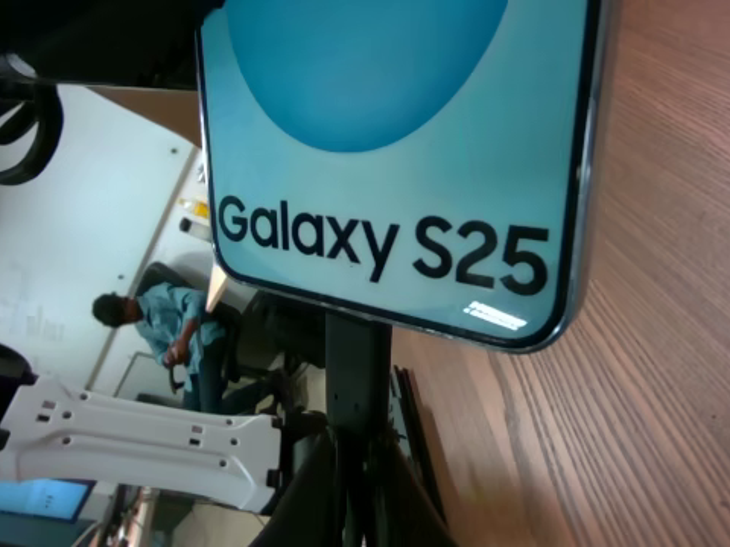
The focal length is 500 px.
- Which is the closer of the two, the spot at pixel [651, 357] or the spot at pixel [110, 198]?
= spot at pixel [651, 357]
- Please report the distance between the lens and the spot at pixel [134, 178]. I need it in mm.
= 2750
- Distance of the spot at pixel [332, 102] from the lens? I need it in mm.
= 72
